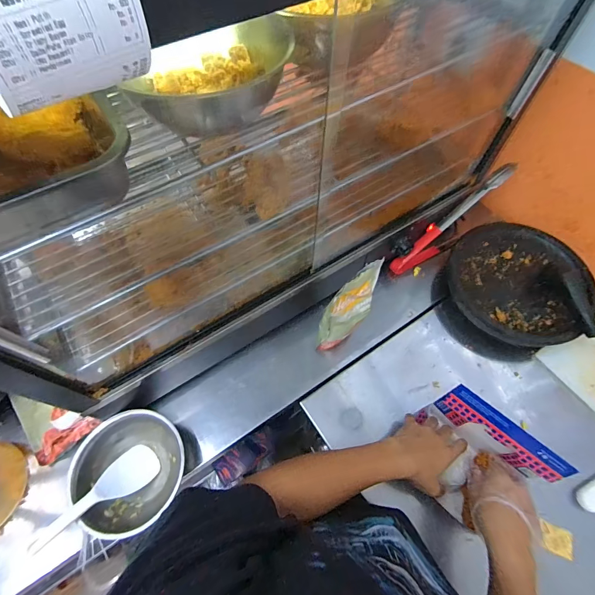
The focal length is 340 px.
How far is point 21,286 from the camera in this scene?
0.440 m

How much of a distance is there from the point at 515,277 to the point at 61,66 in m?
0.803

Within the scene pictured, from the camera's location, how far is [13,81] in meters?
0.154

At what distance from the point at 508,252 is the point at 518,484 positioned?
479 millimetres

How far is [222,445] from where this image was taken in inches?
25.45

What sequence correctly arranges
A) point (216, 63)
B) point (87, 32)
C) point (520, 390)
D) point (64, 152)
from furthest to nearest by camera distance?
point (520, 390), point (216, 63), point (64, 152), point (87, 32)

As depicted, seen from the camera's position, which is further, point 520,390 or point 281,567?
point 520,390

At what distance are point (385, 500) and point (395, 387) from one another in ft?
0.634

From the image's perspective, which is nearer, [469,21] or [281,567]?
[281,567]

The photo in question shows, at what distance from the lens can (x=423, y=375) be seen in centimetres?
66.7

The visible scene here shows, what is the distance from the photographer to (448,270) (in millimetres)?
736

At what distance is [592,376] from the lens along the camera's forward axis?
641 millimetres

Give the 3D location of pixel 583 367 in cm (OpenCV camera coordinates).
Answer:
(55.1, 13.5, 64.9)

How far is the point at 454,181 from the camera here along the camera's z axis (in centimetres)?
70.8

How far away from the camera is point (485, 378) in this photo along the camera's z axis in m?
0.663

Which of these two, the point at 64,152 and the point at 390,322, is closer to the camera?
the point at 64,152

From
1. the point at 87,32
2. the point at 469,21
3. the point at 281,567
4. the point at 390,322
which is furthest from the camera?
the point at 390,322

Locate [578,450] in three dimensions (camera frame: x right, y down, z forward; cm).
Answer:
(50.0, 27.3, 60.1)

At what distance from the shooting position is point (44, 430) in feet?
1.972

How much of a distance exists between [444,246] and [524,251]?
0.170 meters

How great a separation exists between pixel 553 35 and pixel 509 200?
0.390 m

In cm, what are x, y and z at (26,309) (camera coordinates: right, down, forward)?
(-33.8, 1.5, 42.1)

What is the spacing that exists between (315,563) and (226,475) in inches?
26.34
